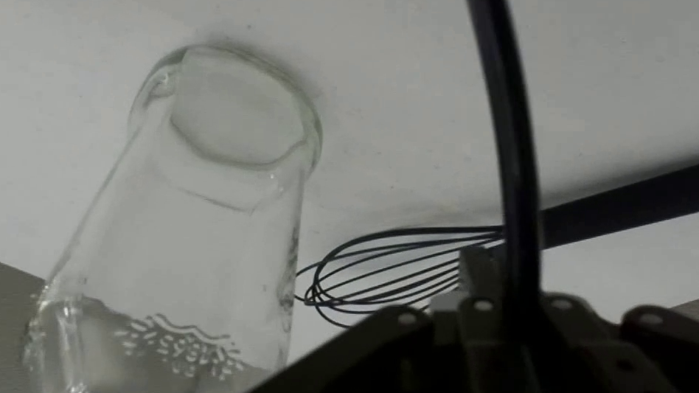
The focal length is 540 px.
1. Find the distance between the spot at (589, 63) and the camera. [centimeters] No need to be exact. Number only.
23
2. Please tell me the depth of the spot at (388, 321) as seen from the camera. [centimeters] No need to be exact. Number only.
12
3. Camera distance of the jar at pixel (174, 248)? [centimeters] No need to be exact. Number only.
18
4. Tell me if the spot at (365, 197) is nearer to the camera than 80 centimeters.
yes
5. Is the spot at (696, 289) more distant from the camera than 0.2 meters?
yes
